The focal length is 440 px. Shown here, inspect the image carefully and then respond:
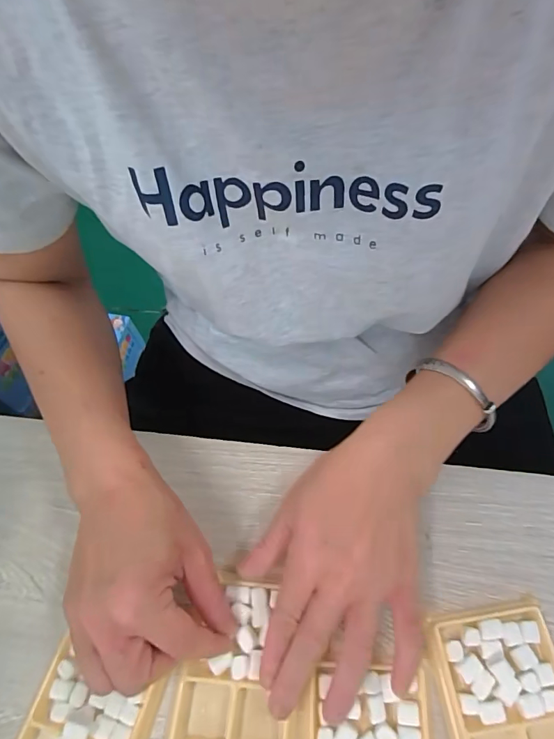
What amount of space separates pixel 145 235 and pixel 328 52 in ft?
0.399

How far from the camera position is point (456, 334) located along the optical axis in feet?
1.005

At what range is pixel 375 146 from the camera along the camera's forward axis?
0.656 feet

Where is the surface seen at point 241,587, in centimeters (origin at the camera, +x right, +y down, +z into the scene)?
(-2.3, 14.5, 28.6)

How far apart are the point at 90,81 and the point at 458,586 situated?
1.122 ft

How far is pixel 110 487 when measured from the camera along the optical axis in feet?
0.855

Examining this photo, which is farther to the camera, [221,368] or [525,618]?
[221,368]

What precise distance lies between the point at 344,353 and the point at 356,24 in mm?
208

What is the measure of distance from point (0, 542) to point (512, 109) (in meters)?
0.405

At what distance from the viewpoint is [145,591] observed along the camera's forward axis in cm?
22.8

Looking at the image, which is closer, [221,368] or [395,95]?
[395,95]

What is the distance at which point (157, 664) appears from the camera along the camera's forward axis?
0.782 feet

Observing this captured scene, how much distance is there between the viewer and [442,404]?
26.9 centimetres

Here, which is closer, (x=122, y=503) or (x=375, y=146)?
(x=375, y=146)

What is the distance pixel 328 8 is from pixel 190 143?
0.077 meters

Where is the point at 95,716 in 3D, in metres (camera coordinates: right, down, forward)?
(-0.110, 0.211, 0.261)

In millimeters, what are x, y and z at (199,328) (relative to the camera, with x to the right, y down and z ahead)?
(-65, -34, 383)

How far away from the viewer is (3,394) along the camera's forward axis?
0.593 m

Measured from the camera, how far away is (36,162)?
0.793 ft

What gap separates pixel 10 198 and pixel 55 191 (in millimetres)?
26

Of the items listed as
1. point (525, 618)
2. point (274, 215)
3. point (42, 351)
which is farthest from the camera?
point (42, 351)

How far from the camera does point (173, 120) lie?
0.664 feet

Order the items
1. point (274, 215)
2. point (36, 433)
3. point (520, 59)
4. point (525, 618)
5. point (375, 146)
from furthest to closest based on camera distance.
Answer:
point (36, 433), point (525, 618), point (274, 215), point (375, 146), point (520, 59)
